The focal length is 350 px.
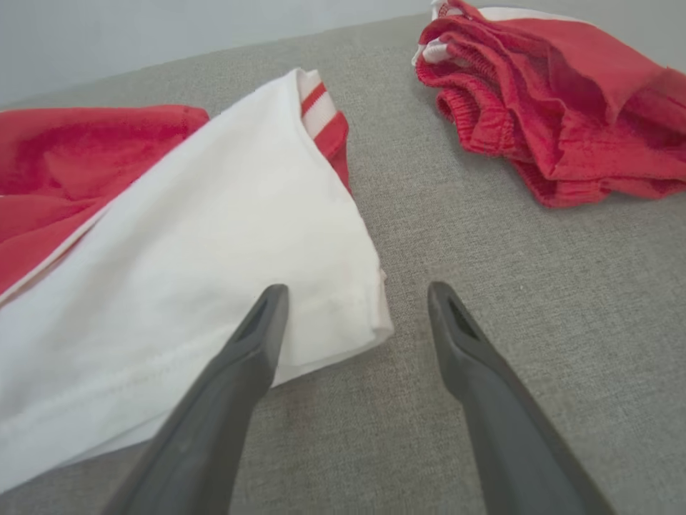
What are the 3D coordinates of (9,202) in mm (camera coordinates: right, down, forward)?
(-134, -22, 148)

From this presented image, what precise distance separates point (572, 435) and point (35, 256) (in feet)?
0.670

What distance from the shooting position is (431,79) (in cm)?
21.7

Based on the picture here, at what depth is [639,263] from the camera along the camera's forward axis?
0.149m

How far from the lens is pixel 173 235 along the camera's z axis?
0.410 ft

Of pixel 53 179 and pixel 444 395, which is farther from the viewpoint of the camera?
pixel 53 179

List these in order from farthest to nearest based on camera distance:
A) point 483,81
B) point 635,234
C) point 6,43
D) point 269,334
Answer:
point 6,43, point 483,81, point 635,234, point 269,334

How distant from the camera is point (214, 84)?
285mm

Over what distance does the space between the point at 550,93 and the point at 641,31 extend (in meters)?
0.613

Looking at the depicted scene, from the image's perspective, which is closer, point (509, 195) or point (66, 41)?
point (509, 195)

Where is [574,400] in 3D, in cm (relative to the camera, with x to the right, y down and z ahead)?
(8.8, 5.4, 12.1)

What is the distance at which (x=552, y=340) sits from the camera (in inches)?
5.26

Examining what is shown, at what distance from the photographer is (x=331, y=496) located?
0.115 meters

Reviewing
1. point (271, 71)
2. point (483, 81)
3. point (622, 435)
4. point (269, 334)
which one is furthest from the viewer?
point (271, 71)

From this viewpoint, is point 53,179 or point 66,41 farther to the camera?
point 66,41

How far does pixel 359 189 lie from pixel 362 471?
0.437ft

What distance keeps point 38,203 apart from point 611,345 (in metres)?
0.239

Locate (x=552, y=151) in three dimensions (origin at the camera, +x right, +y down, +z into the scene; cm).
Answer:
(9.6, -4.9, 15.5)

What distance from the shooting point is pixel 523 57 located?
0.551ft

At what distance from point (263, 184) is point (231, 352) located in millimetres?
68

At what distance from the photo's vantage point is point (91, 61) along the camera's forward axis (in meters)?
0.474

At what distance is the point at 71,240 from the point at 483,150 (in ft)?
0.590

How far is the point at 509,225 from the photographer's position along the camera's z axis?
0.167 m
